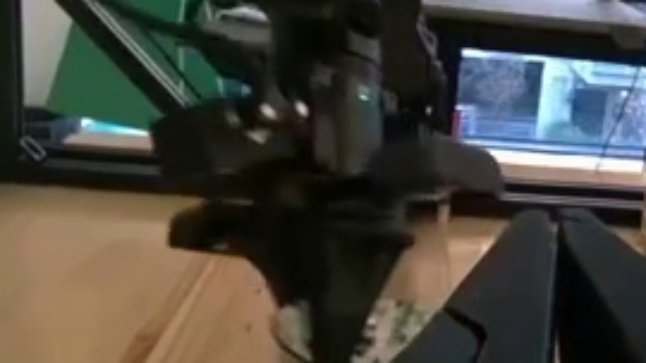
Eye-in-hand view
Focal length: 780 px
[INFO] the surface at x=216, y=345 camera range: 20.4 in
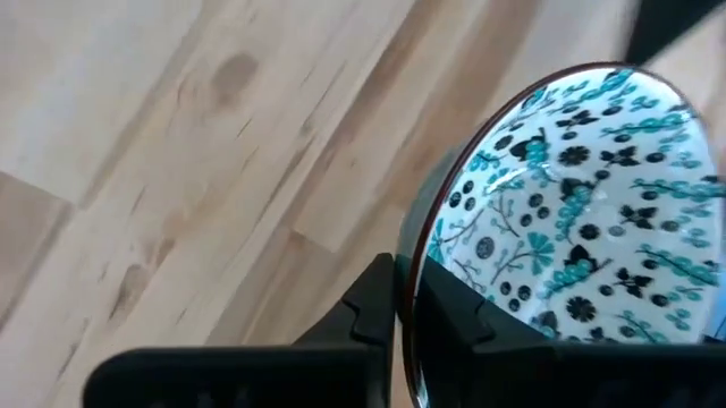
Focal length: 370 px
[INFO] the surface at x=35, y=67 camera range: 6.5 in
